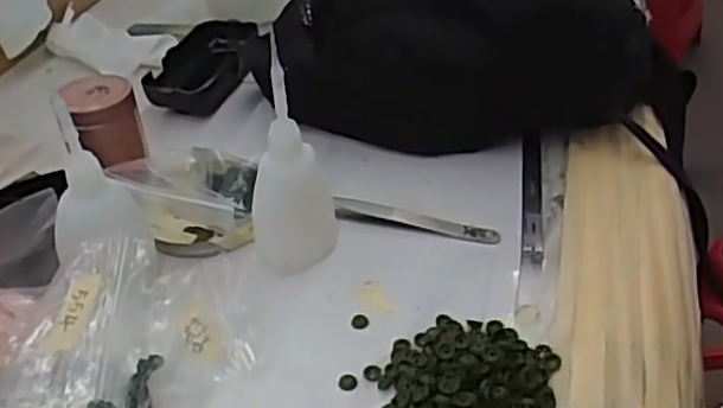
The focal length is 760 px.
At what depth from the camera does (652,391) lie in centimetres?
32.4

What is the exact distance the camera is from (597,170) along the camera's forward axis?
452mm

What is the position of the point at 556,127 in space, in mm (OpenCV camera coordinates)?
(123, -48, 480)

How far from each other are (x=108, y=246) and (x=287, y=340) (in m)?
0.092

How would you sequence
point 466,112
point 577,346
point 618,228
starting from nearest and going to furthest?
point 577,346 → point 618,228 → point 466,112

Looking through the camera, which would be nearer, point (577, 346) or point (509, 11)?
point (577, 346)

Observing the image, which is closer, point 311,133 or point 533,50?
point 533,50

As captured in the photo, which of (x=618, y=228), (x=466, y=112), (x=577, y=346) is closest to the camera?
(x=577, y=346)

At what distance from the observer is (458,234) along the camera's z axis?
41.7 cm

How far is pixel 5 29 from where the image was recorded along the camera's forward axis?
1.883 ft

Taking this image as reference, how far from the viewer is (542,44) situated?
442 mm

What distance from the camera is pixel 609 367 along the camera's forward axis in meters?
0.335

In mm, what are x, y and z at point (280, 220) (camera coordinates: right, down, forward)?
(-40, 8, 378)

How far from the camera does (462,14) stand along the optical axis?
448 millimetres

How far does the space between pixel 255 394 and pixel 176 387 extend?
36mm

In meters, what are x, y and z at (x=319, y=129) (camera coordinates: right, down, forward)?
(-0.028, -0.049, 0.498)

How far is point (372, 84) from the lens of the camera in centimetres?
45.6

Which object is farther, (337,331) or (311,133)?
(311,133)

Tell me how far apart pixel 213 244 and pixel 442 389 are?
15.5 centimetres

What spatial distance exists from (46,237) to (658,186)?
0.340 meters

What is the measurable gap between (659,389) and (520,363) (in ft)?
0.194

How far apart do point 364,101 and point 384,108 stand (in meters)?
0.013

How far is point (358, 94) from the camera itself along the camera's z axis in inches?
18.16
